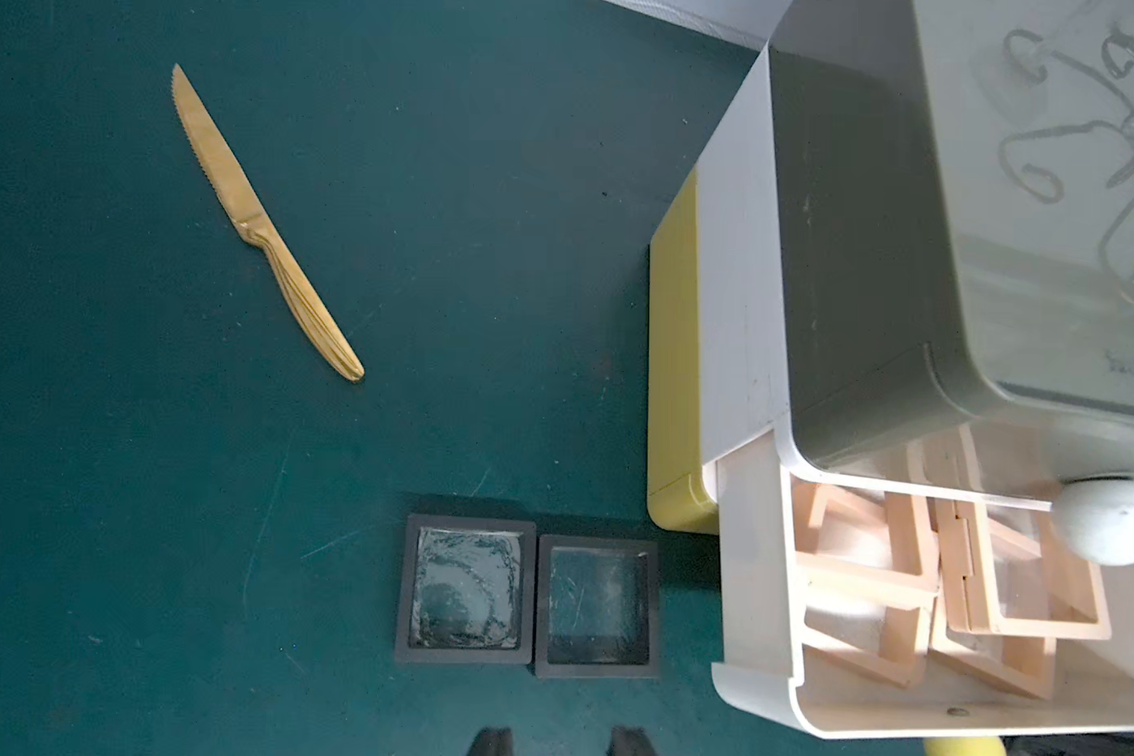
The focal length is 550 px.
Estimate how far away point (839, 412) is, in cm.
18.1
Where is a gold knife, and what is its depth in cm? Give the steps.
Location: (213, 155)
Edges: (172, 89), (349, 380)
Size in the image = √((349 - 172)² + (380 - 89)²) = 341 px
Real size ≈ 20.6 cm
Distance = focal length × real size / size in the image = 550 × 20.6 / 341 = 33.2 cm
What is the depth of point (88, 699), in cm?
24.7
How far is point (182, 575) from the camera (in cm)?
26.7
